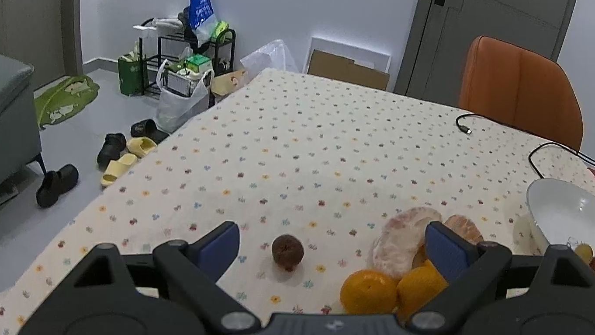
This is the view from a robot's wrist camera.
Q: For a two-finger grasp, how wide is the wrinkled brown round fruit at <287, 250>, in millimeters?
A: 25 millimeters
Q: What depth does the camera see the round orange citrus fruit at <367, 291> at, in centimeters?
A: 20.0 centimeters
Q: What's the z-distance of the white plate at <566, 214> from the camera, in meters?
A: 0.350 meters
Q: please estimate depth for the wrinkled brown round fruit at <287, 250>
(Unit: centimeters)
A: 23.2 centimeters
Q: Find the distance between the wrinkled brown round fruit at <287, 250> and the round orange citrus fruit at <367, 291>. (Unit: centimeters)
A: 6.8 centimeters
